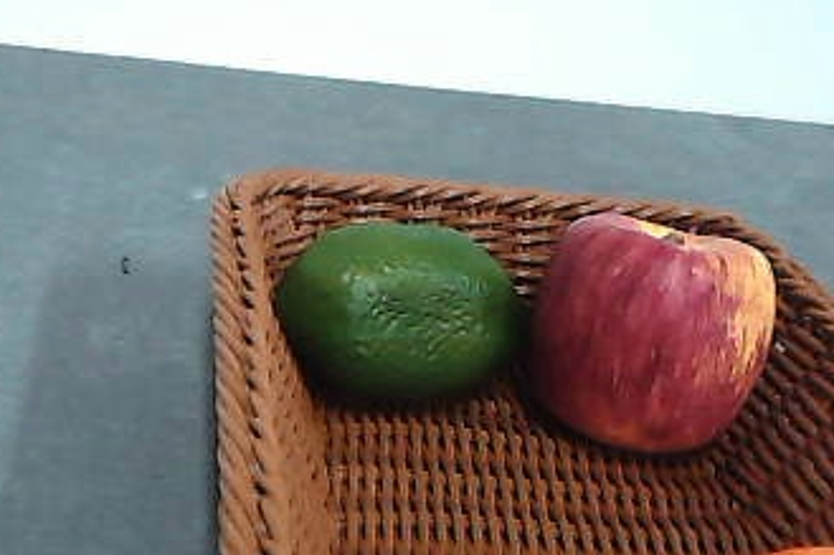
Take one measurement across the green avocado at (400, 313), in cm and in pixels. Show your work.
Real span: about 5.8 cm
Endpoints: (400, 224), (400, 406)
Apparent span = 406 - 224 = 182 px
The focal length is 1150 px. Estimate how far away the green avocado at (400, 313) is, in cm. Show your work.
Depth = focal length * real span / apparent span = 1150 * 5.8 / 182 = 36.6 cm
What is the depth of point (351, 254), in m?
0.355
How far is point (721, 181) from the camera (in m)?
0.644
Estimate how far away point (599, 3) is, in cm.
71.4
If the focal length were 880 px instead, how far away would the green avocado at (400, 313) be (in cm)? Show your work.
Depth = focal length * real span / apparent span = 880 * 5.8 / 182 = 28.0 cm
